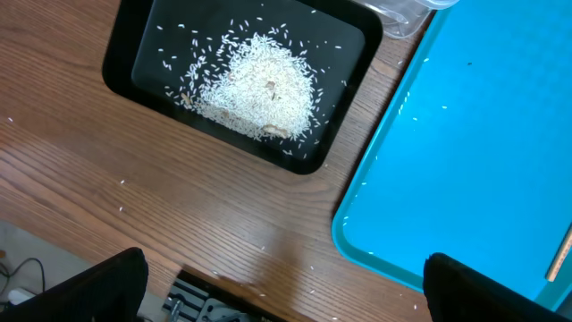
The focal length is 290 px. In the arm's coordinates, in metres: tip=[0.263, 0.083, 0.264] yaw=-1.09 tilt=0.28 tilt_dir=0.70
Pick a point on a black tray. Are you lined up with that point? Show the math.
Black tray: at (138, 77)
Where the gripper would land: (300, 151)
Error right in the image: about -0.200 m
Error up in the image: about 0.088 m
Image right, in the arm's axes = (cos(yaw), sin(yaw)) = (cos(-1.09), sin(-1.09)) = (0.462, -0.887)
Image up, in the arm's axes = (-sin(yaw), cos(yaw)) = (0.887, 0.462)
Move = error right * image right + error up * image up = -0.200 * (0.462, -0.887) + 0.088 * (0.887, 0.462) = (-0.014, 0.218) m
Target = tip + move = (0.263, 0.083) + (-0.014, 0.218) = (0.249, 0.301) m
Distance to move = sqrt((-0.014)^2 + 0.218^2) = 0.218 m
Lined up (within 0.02 m)? 0.218 >= 0.02, so no
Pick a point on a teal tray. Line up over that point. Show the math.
Teal tray: at (459, 191)
Where the gripper would land: (300, 151)
Error right in the image: about 0.197 m
Error up in the image: about -0.046 m
Image right, in the arm's axes = (cos(yaw), sin(yaw)) = (cos(-1.09), sin(-1.09)) = (0.462, -0.887)
Image up, in the arm's axes = (-sin(yaw), cos(yaw)) = (0.887, 0.462)
Move = error right * image right + error up * image up = 0.197 * (0.462, -0.887) + (-0.046) * (0.887, 0.462) = (0.050, -0.196) m
Target = tip + move = (0.263, 0.083) + (0.050, -0.196) = (0.313, -0.113) m
Distance to move = sqrt(0.050^2 + (-0.196)^2) = 0.202 m
Already lined up (within 0.02 m)? 0.202 >= 0.02, so no
